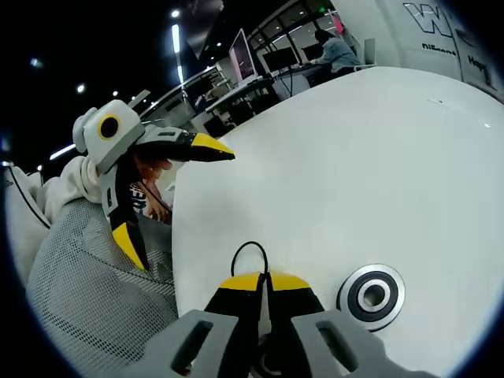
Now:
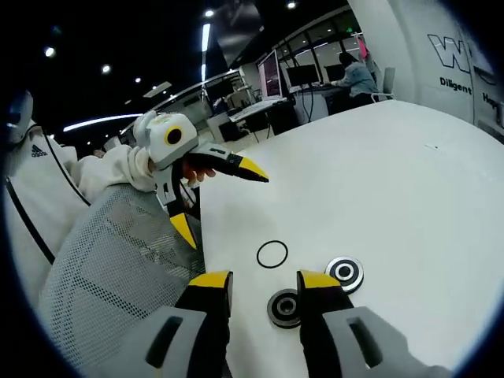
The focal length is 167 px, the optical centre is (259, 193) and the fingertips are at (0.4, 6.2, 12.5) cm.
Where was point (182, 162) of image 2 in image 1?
[133, 160]
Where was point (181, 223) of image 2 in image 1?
[123, 236]
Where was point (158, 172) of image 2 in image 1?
[103, 176]
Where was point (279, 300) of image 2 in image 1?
[263, 354]
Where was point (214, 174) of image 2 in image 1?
[170, 165]
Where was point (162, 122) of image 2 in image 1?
[96, 115]
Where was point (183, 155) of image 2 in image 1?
[128, 149]
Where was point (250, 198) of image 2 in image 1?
[224, 188]
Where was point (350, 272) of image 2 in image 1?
[384, 295]
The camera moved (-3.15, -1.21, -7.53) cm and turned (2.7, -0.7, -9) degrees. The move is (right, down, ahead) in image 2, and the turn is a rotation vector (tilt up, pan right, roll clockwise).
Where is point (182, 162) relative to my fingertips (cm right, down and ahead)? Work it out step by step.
In image 1: (133, 160)
Lens distortion: too large to triangulate
Depth by eye ≈ 24.6 cm
Right of the camera ≈ -12.4 cm
Down from the camera ≈ -5.0 cm
From the fingertips = (right, down, depth) − fingertips = (-12.4, -5.0, 24.6) − (0.4, 6.2, 12.5) = (-12.8, -11.2, 12.1) cm
Between the fingers? no
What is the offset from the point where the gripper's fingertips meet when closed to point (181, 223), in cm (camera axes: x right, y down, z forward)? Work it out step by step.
In image 1: (123, 236)
Lens distortion: too large to triangulate
Depth by eye ≈ 18.8 cm
Right of the camera ≈ -9.6 cm
Down from the camera ≈ 3.7 cm
From the fingertips = (right, down, depth) − fingertips = (-9.6, 3.7, 18.8) − (0.4, 6.2, 12.5) = (-10.0, -2.5, 6.3) cm
Between the fingers? no
